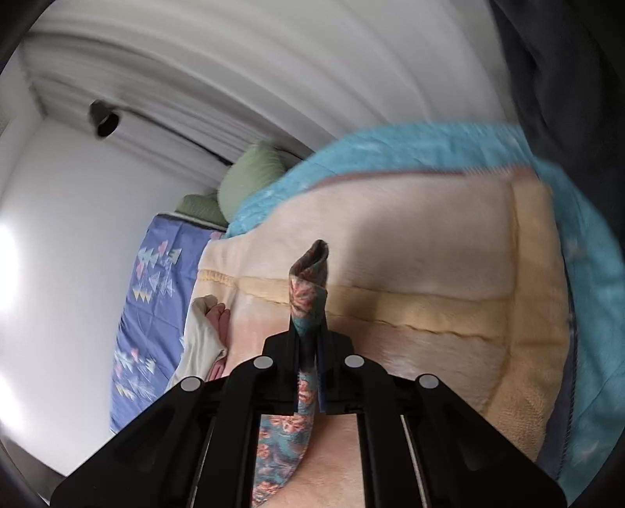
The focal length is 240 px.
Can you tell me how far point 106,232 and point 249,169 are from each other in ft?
3.692

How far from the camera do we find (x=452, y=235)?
0.155 meters

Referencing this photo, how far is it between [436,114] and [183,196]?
1451mm

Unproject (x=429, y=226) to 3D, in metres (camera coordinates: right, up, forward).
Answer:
(0.092, 0.021, 0.169)

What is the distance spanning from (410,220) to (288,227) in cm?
14.9

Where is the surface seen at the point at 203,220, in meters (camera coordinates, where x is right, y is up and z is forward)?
(-0.569, 0.174, 1.194)

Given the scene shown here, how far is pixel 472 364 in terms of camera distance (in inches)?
4.19

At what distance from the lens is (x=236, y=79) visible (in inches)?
23.71

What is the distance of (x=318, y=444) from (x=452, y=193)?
22.3 cm

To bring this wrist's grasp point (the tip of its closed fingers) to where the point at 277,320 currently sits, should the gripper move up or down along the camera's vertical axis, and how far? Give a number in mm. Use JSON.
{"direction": "down", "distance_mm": 28}

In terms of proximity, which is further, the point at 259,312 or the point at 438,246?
the point at 259,312

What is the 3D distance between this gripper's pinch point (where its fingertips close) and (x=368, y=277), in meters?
0.069

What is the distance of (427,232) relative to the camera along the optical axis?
167 millimetres

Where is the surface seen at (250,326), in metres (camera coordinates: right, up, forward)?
(-0.067, -0.083, 0.257)

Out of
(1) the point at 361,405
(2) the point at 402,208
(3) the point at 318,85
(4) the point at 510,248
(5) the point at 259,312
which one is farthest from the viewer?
(3) the point at 318,85

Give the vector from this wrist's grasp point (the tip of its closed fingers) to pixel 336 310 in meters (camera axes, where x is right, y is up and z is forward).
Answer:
(0.020, -0.008, 0.054)

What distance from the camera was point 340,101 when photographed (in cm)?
59.8

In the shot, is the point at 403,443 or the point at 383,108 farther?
the point at 383,108

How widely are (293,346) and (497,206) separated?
0.182 meters

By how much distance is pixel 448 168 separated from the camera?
0.840ft

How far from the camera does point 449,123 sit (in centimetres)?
28.9

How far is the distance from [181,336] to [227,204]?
68.0cm

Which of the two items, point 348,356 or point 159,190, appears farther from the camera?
point 159,190

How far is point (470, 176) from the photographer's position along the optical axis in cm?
17.4

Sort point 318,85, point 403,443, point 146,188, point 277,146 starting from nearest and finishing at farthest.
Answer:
1. point 403,443
2. point 318,85
3. point 277,146
4. point 146,188

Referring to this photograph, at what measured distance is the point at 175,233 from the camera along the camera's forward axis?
1120 millimetres

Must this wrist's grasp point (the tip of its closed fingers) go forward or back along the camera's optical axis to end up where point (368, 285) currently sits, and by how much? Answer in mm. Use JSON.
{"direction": "forward", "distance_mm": 47}
